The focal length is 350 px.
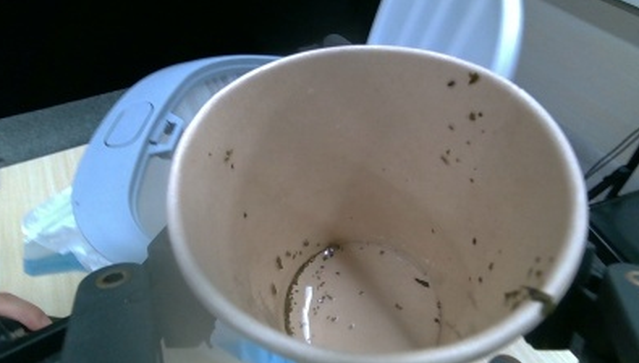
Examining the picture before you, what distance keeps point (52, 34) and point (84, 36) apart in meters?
0.091

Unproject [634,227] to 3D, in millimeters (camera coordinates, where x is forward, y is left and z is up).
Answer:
(821, -743, -109)

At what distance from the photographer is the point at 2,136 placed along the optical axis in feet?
4.620

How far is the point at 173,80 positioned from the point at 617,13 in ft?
4.699

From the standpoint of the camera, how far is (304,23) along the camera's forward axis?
1.589 metres

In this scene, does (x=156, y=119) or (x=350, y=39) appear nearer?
(x=156, y=119)

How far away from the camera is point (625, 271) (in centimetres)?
6.4

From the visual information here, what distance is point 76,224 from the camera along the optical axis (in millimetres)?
174

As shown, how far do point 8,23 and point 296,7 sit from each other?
99.9 centimetres

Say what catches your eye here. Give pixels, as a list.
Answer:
- cup (374, 188)

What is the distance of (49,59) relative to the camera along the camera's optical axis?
1206 millimetres

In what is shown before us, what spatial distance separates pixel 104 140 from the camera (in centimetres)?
20.5

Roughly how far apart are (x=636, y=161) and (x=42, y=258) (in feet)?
3.444

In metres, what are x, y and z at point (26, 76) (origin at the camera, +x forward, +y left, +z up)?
(1.217, 1.024, 0.365)

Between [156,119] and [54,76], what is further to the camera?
[54,76]

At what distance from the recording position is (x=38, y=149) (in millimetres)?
1388

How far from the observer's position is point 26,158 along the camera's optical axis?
135.5cm

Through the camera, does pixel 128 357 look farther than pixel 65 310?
No
